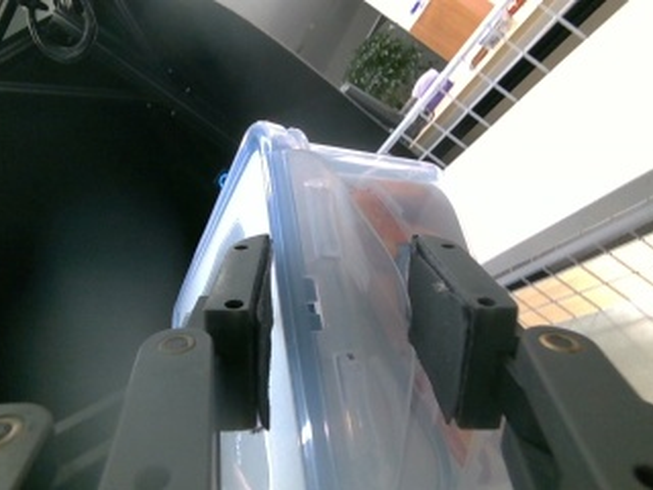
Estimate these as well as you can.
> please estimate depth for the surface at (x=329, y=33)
396 cm
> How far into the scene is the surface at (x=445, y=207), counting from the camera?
14 cm
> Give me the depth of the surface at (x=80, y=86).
142 cm
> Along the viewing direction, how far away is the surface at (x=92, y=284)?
129 cm
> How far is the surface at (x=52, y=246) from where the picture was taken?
127 cm
